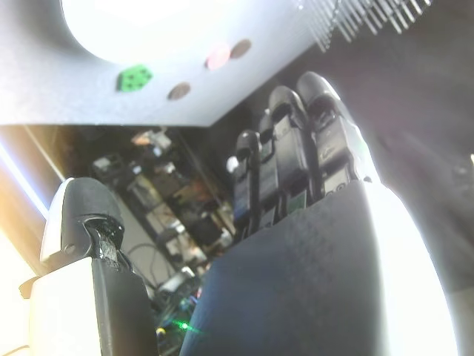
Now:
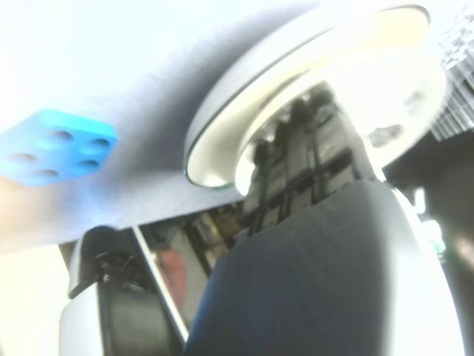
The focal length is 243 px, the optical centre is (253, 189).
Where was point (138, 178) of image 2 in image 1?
[24, 40]
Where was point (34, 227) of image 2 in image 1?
out of view
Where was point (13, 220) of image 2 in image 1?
out of view
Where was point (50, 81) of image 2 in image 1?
out of view
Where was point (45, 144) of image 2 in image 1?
out of view
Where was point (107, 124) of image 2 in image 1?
out of view
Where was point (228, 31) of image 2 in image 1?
out of view
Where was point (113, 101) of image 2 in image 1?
out of view
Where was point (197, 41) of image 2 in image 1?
out of view
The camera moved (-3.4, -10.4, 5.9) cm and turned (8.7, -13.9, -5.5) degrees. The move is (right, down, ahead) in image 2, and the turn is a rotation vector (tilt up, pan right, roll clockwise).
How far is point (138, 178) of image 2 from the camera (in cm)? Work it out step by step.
Same point in image 1: (24, 40)
Lens distortion: too large to triangulate
Depth ≈ 21.6 cm
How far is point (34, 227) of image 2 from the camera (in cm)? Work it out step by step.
Same point in image 1: out of view, so can't triangulate
Depth ≈ 19.4 cm
